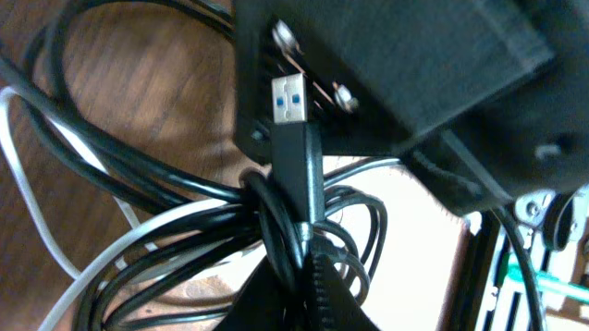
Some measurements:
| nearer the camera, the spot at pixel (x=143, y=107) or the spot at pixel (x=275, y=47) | The spot at pixel (x=275, y=47). |
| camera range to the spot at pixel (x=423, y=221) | 0.20 m. |
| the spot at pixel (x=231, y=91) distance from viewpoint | 0.16 m. |
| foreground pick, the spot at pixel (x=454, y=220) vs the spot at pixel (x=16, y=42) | The spot at pixel (x=16, y=42). |
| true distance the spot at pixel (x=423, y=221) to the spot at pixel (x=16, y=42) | 0.24 m. |
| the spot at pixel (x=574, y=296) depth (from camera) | 0.19 m. |
